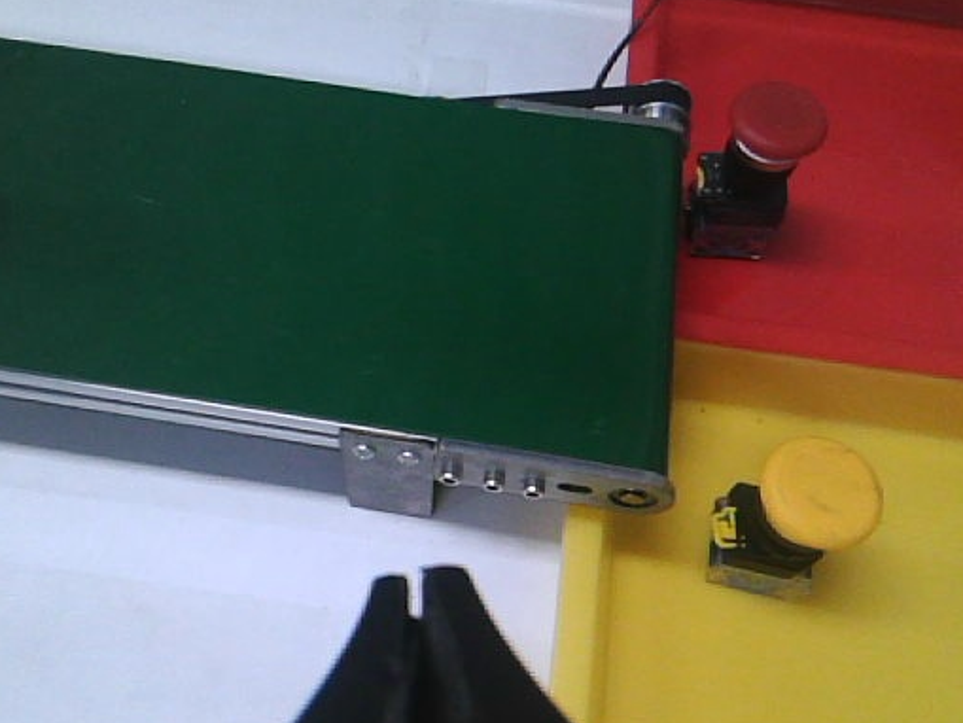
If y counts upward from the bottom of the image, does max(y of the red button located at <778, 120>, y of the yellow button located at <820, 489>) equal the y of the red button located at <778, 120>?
yes

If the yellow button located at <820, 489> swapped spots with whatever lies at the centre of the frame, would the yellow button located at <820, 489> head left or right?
left

